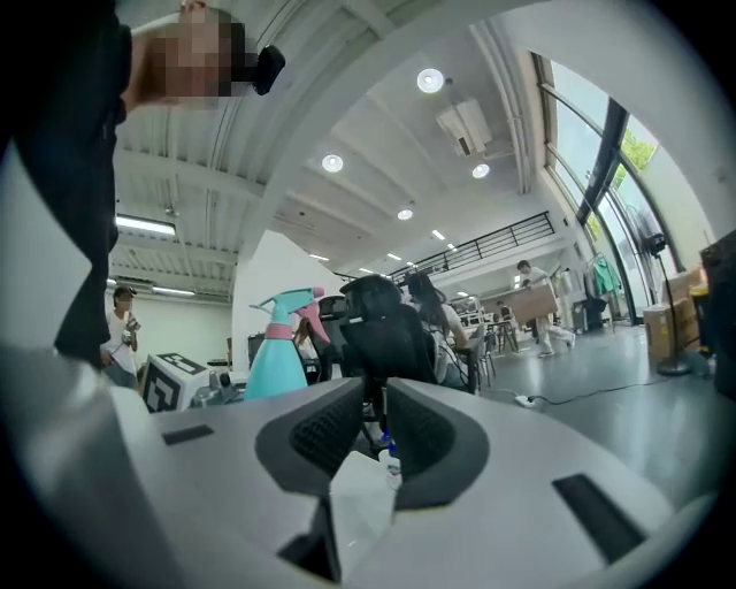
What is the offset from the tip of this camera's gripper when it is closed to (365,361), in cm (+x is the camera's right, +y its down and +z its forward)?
(-4.6, 31.3, 80.8)

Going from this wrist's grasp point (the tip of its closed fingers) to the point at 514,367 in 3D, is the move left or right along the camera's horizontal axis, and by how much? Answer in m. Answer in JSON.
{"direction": "right", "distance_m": 2.327}

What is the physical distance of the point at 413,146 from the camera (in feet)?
12.738

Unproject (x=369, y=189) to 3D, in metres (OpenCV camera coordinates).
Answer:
(-0.169, -3.486, 5.248)

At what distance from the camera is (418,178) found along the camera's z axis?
4.981 m

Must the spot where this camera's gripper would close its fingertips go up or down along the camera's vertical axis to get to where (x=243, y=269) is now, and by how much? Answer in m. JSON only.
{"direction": "up", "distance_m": 0.508}

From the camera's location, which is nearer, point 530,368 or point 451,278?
point 530,368

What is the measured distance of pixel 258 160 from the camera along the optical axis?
1326 millimetres

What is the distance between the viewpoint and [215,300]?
3936 millimetres

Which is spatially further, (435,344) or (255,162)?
(255,162)

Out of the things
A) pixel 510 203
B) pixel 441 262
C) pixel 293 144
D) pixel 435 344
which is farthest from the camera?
pixel 441 262

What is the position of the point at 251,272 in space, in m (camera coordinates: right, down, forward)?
(-2.326, -0.428, 2.874)

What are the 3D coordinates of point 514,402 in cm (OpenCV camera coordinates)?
(136.2, 104.7, 126.9)

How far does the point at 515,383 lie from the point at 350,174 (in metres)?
6.120

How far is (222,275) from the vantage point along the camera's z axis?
3.556 meters

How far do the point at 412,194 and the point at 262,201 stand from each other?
5370mm

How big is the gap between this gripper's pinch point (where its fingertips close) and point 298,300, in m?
0.150

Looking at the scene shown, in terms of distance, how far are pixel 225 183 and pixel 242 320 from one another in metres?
2.104

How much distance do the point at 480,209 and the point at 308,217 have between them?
235.31 inches

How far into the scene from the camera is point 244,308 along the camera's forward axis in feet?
8.549

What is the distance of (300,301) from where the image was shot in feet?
0.712

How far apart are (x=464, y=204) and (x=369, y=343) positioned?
20.801ft

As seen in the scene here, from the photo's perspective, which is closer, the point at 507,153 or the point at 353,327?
the point at 353,327

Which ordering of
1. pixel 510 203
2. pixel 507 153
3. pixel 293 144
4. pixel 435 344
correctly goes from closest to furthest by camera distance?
pixel 435 344 → pixel 293 144 → pixel 507 153 → pixel 510 203

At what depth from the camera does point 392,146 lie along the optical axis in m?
3.887

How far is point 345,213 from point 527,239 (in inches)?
240.78

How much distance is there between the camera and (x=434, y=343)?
2.338ft
